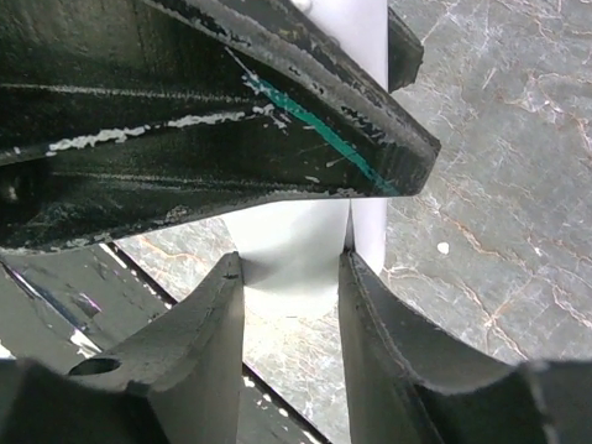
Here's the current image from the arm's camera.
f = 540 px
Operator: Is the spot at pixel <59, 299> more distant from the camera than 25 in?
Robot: no
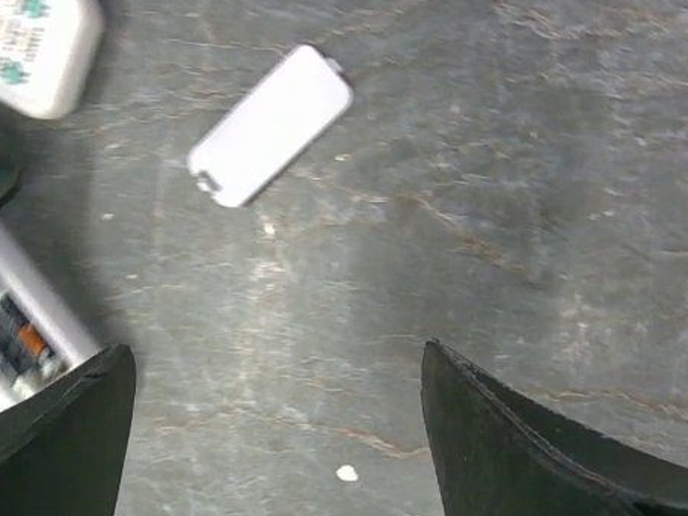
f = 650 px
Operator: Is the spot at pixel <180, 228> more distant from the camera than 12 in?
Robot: no
